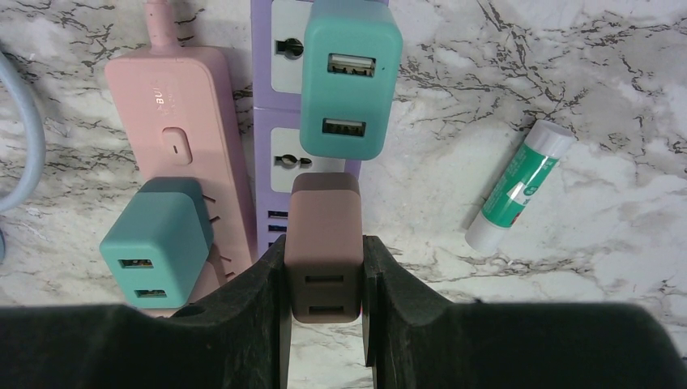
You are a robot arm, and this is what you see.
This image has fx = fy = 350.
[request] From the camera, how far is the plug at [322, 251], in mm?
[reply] The plug at [322, 251] sits about 113 millimetres away.
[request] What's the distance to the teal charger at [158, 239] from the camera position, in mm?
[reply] It's roughly 132 millimetres from the lens.
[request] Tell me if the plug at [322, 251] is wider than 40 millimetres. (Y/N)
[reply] N
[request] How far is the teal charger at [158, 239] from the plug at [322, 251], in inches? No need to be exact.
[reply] Looks like 3 inches.
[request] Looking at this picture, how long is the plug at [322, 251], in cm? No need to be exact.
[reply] Looks like 5 centimetres.
